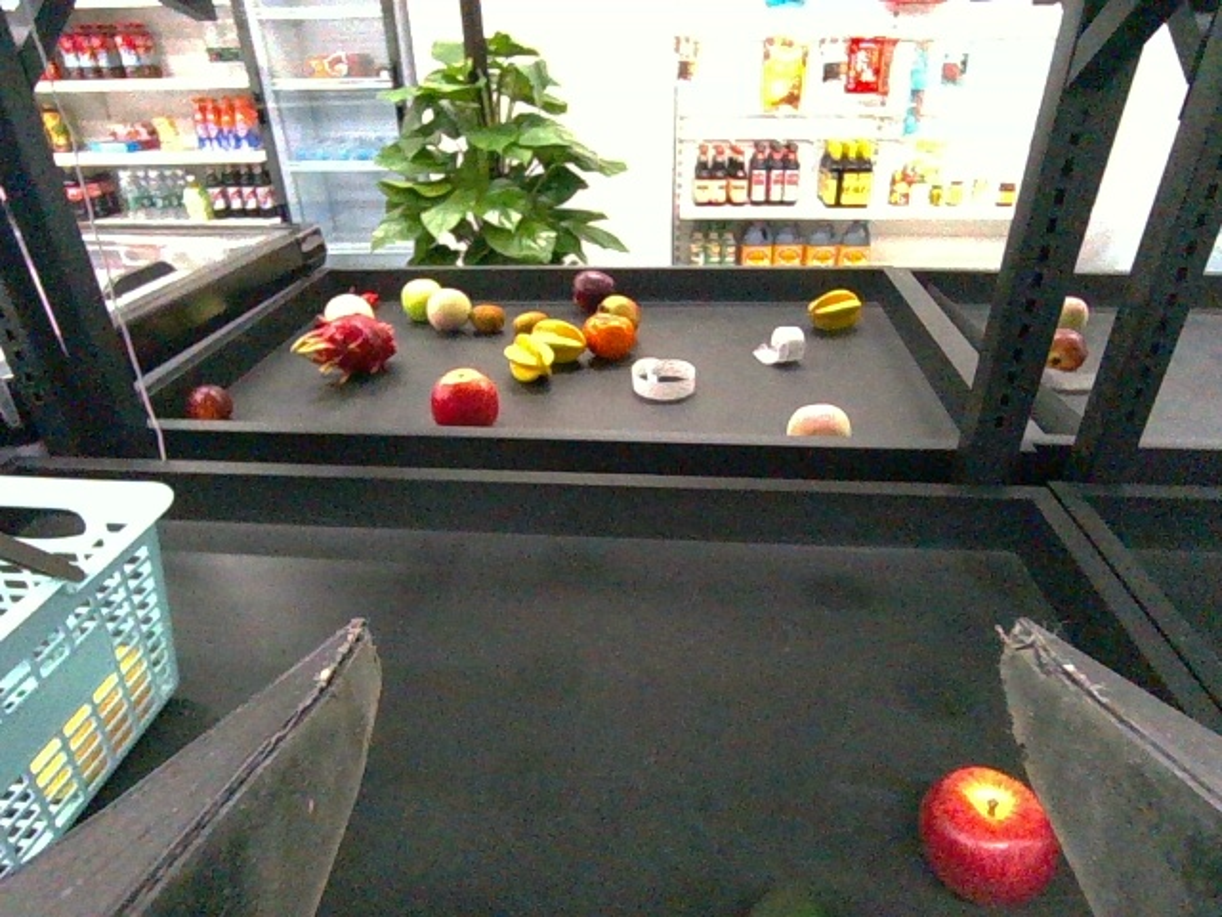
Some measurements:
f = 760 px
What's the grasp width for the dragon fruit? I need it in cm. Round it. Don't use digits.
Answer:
Nine centimetres
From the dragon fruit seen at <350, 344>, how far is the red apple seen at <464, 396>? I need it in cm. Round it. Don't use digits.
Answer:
Twenty-seven centimetres
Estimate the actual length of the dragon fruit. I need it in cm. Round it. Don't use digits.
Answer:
Fourteen centimetres
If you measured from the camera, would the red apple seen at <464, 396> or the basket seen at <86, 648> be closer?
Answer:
The basket
